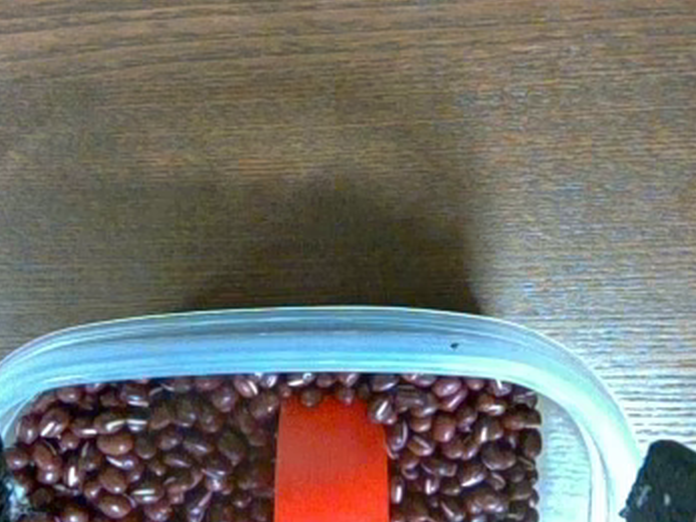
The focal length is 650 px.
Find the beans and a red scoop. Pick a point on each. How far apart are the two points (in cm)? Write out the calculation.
Beans: at (137, 470), depth ≈ 16.3 cm
Red scoop: at (333, 470), depth ≈ 16.1 cm
Offset across the image ≈ 4.9 cm
Depth offset = 16.3 − 16.1 = 0.2 cm
Total distance = √(offset across the image² + depth offset²) = √(4.9² + 0.2²) = 4.9 cm
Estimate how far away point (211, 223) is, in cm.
21.0
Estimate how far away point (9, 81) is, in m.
0.20
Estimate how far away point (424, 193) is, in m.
0.20
